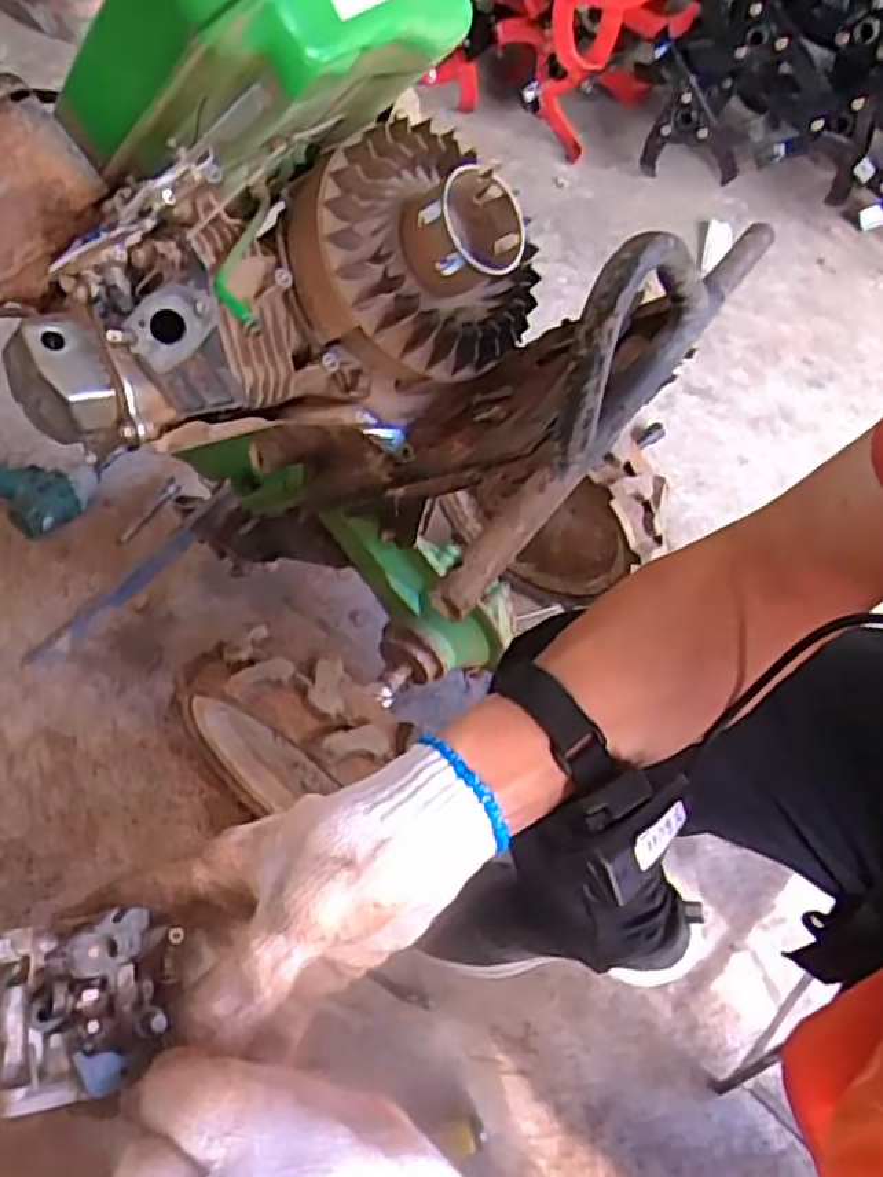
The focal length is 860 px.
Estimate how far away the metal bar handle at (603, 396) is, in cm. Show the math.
Edge pixels: (750, 226), (452, 617)
Physical size ≈ 28.2 cm
Size in pixels = √((750 − 452)² + (617 − 226)²) = 492 px
Distance from the camera = focal length × physical size ÷ size in pixels = 860 × 28.2 ÷ 492 = 49.3 cm
